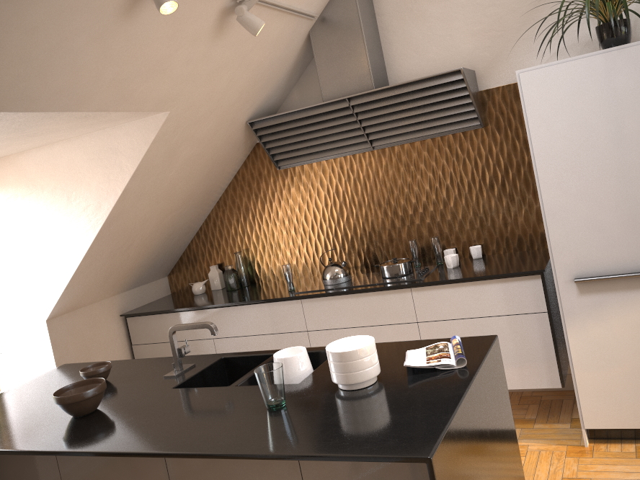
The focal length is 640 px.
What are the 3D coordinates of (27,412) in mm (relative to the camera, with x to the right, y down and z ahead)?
(-1277, 750, 2858)

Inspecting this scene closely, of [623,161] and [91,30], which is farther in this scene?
[623,161]

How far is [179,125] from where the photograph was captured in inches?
148

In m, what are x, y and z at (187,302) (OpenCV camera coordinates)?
(-0.99, 0.46, 4.82)

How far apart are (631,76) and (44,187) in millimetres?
3462

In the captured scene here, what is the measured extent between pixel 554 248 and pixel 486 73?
133cm

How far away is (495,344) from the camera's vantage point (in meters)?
2.51

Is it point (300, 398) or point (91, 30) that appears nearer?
point (300, 398)

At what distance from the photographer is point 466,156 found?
416 centimetres

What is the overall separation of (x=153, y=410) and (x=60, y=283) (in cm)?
199

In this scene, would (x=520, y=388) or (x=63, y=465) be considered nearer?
(x=63, y=465)

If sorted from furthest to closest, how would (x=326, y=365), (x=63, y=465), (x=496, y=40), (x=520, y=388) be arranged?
(x=496, y=40) → (x=520, y=388) → (x=63, y=465) → (x=326, y=365)

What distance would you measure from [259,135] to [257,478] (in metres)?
2.64

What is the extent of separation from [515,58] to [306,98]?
1.48m

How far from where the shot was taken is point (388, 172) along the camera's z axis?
14.5 feet

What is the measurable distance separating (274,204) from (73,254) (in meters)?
1.48

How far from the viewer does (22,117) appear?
2.84 m

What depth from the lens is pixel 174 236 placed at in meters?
4.90

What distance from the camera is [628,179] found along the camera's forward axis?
3.08 m

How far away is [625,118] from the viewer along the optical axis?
3027 mm

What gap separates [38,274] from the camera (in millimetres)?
4250

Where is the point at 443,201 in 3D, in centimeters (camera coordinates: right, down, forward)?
(83, -26, 429)

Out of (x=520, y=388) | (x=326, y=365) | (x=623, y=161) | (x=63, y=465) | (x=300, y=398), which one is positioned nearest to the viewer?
(x=300, y=398)
